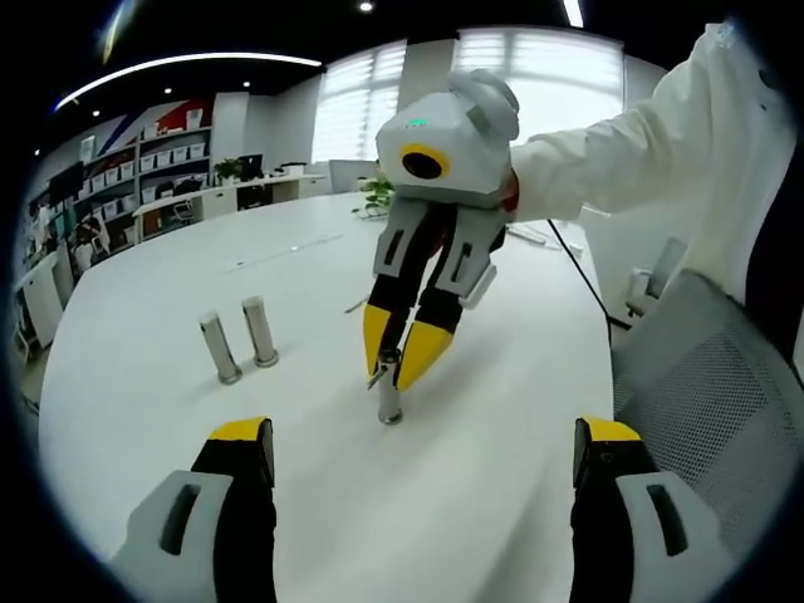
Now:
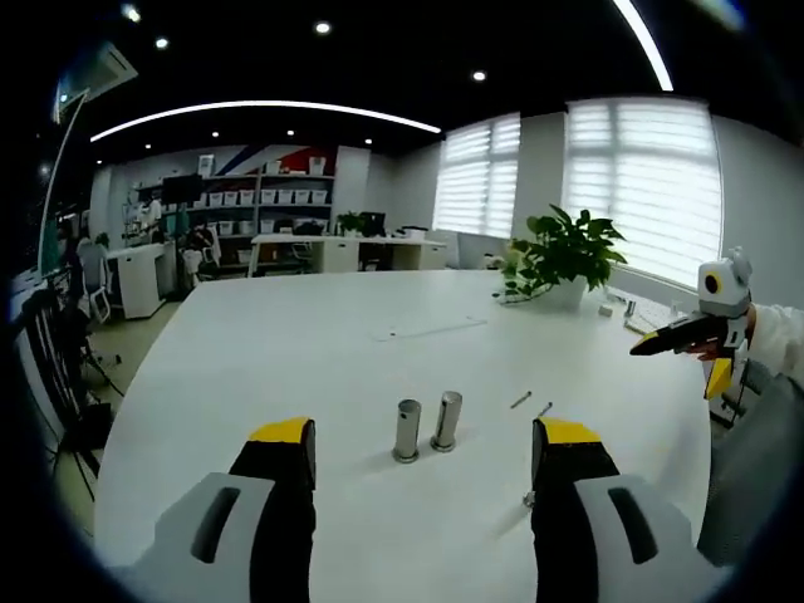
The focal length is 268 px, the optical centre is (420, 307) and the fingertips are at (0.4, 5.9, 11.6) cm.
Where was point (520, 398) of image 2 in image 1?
[357, 303]
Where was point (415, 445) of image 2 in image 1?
[234, 366]
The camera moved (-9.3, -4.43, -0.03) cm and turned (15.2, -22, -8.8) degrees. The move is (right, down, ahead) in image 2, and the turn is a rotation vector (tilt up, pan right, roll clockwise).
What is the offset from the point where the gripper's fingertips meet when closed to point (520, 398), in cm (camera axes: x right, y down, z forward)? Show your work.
In image 1: (357, 303)
Lens distortion: too large to triangulate
Estimated depth ≈ 33.7 cm
Right of the camera ≈ 13.9 cm
Down from the camera ≈ 12.6 cm
From the fingertips = (right, down, depth) - fingertips = (13.9, 12.6, 33.7) - (0.4, 5.9, 11.6) = (13.5, 6.7, 22.1) cm
Between the fingers? no
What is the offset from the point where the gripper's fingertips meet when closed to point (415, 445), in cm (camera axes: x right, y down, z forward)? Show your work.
In image 1: (234, 366)
Lens distortion: too large to triangulate
Estimated depth ≈ 22.8 cm
Right of the camera ≈ -0.5 cm
Down from the camera ≈ 12.9 cm
From the fingertips = (right, down, depth) - fingertips = (-0.5, 12.9, 22.8) - (0.4, 5.9, 11.6) = (-0.9, 7.0, 11.2) cm
Between the fingers? no
